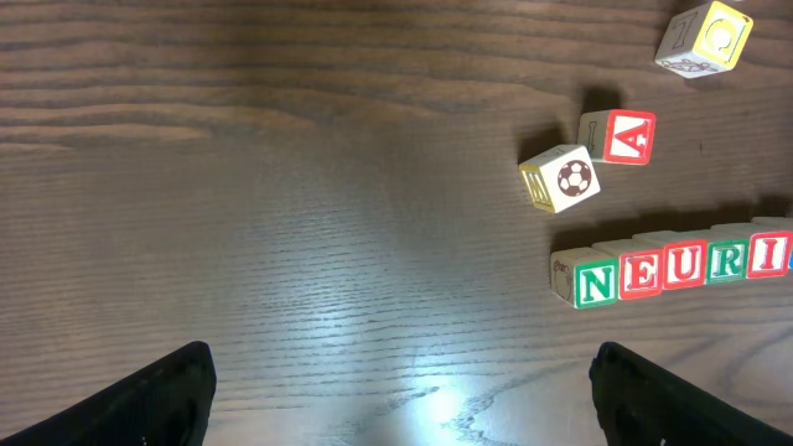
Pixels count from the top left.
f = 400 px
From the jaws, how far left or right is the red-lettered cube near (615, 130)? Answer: right by 125 millimetres
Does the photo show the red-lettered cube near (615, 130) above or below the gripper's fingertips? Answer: above
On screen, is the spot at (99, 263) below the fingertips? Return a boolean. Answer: false
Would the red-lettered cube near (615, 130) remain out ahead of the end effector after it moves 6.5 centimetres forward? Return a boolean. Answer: true
